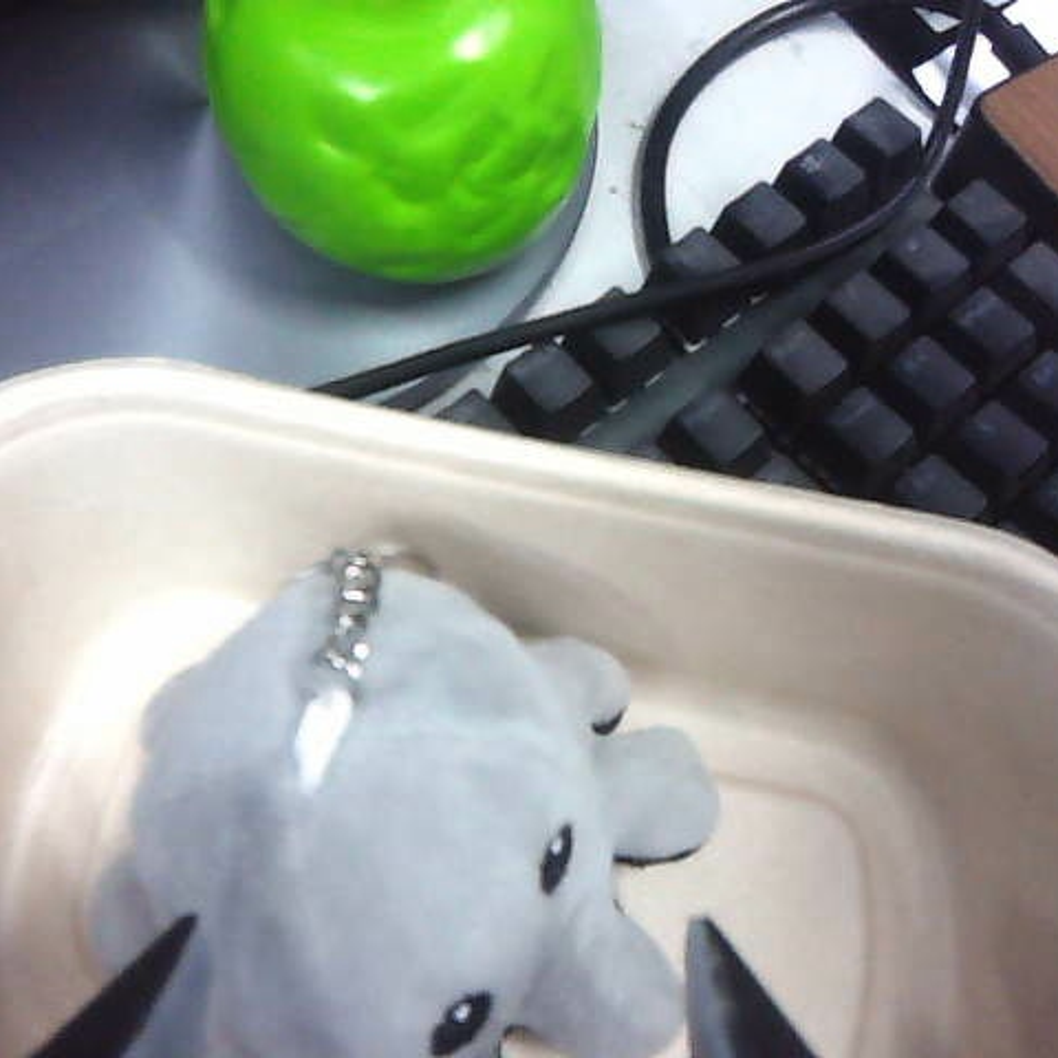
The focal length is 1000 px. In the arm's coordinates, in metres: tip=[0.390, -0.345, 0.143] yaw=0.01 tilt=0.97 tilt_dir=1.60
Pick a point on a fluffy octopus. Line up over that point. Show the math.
Fluffy octopus: at (393, 816)
Spot straight below the gripper: (460, 946)
Offset right in the image: about -0.007 m
Offset up in the image: about 0.012 m
Image right, in the arm's axes = (cos(yaw), sin(yaw)) = (cos(0.01), sin(0.01)) = (1.000, 0.010)
Image up, in the arm's axes = (-sin(yaw), cos(yaw)) = (-0.010, 1.000)
Move = offset right * image right + offset up * image up = -0.007 * (1.000, 0.010) + 0.012 * (-0.010, 1.000) = (-0.007, 0.012) m
Target = tip + move = (0.390, -0.345) + (-0.007, 0.012) = (0.383, -0.333) m
Distance to move = sqrt((-0.007)^2 + 0.012^2) = 0.014 m
Lined up already (within 0.02 m)? 0.014 < 0.02, so yes
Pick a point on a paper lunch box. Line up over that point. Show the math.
Paper lunch box: at (699, 483)
Spot straight below the gripper: (460, 946)
Offset right in the image: about 0.030 m
Offset up in the image: about 0.060 m
Image right, in the arm's axes = (cos(yaw), sin(yaw)) = (cos(0.01), sin(0.01)) = (1.000, 0.010)
Image up, in the arm's axes = (-sin(yaw), cos(yaw)) = (-0.010, 1.000)
Move = offset right * image right + offset up * image up = 0.030 * (1.000, 0.010) + 0.060 * (-0.010, 1.000) = (0.029, 0.060) m
Target = tip + move = (0.390, -0.345) + (0.029, 0.060) = (0.419, -0.285) m
Distance to move = sqrt(0.029^2 + 0.060^2) = 0.067 m
Lined up already (within 0.02 m)? 0.067 >= 0.02, so no
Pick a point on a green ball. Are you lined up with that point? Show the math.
Green ball: at (404, 122)
Spot straight below the gripper: (460, 946)
Offset right in the image: about -0.020 m
Offset up in the image: about 0.138 m
Image right, in the arm's axes = (cos(yaw), sin(yaw)) = (cos(0.01), sin(0.01)) = (1.000, 0.010)
Image up, in the arm's axes = (-sin(yaw), cos(yaw)) = (-0.010, 1.000)
Move = offset right * image right + offset up * image up = -0.020 * (1.000, 0.010) + 0.138 * (-0.010, 1.000) = (-0.021, 0.138) m
Target = tip + move = (0.390, -0.345) + (-0.021, 0.138) = (0.369, -0.207) m
Distance to move = sqrt((-0.021)^2 + 0.138^2) = 0.140 m
Lined up (within 0.02 m)? 0.140 >= 0.02, so no
